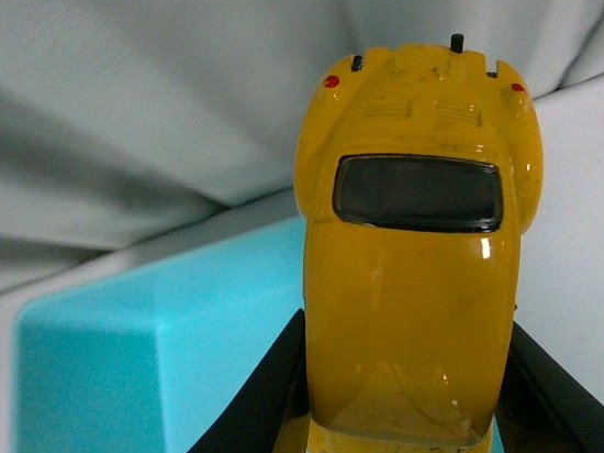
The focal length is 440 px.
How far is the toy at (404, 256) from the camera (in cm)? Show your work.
Real size ≈ 3.6 cm
Edge pixels: (303, 256), (519, 256)
Size in pixels = 519 - 303 = 216 px
Distance = focal length * real size / size in pixels = 440 * 3.6 / 216 = 7.3 cm
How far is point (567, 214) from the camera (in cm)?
28.4
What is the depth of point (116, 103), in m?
0.17
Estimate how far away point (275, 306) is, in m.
0.31
